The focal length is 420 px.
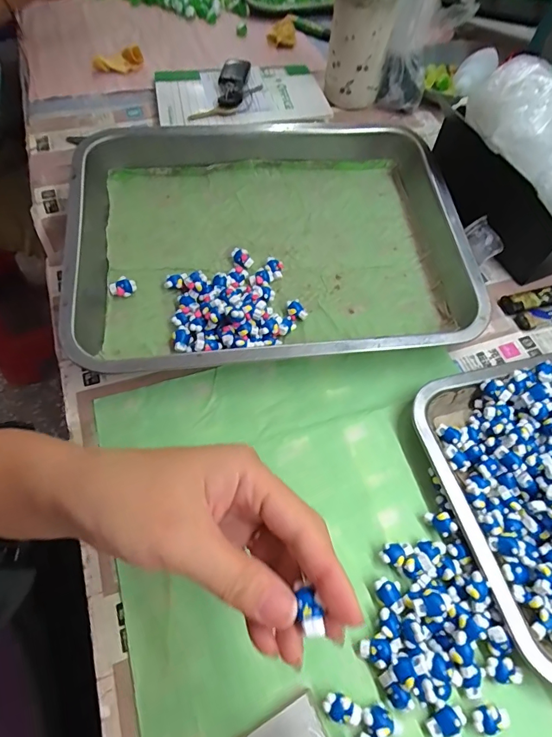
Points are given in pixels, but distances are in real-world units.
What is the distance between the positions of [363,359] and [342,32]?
1.191 ft

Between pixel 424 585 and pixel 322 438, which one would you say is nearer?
pixel 424 585

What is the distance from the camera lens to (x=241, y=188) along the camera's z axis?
45.3cm

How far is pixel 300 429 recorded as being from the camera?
1.116 ft

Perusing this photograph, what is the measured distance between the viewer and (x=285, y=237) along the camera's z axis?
431mm

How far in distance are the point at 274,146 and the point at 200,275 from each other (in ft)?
0.613

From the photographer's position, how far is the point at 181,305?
38.1 cm

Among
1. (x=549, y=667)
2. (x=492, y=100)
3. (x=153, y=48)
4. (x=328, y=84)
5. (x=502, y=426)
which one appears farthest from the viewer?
(x=153, y=48)

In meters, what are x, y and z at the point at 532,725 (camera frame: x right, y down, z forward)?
(0.152, 0.211, 0.251)

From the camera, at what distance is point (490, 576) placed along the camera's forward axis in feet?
0.911

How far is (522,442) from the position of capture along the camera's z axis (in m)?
0.315

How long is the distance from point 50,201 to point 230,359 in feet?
0.983

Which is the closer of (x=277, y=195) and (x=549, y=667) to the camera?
(x=549, y=667)

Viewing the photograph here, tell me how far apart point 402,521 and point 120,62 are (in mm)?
711

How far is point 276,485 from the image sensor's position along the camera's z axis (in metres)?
0.193

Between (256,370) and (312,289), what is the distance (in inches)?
3.98

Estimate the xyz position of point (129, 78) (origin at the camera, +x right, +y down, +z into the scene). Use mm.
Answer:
(-196, -388, 569)

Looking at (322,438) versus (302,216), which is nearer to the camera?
(322,438)

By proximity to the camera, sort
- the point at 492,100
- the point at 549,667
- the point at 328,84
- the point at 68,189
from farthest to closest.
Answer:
the point at 328,84
the point at 68,189
the point at 492,100
the point at 549,667

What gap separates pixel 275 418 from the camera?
34.1cm

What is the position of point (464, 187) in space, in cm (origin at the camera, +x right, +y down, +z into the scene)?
(20.1, -19.3, 45.3)

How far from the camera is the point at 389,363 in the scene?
38.1 centimetres

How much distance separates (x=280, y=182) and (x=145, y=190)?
146mm
